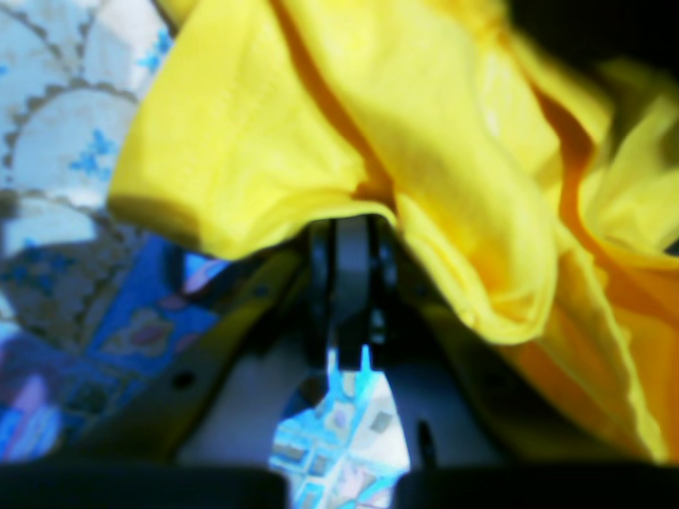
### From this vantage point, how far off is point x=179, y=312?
101 mm

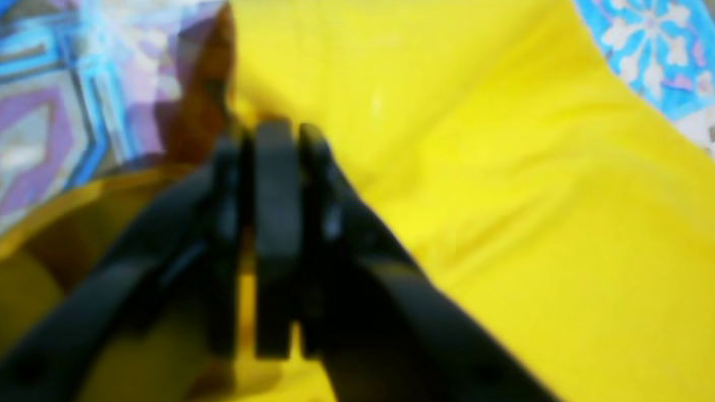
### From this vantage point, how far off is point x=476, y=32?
173 mm

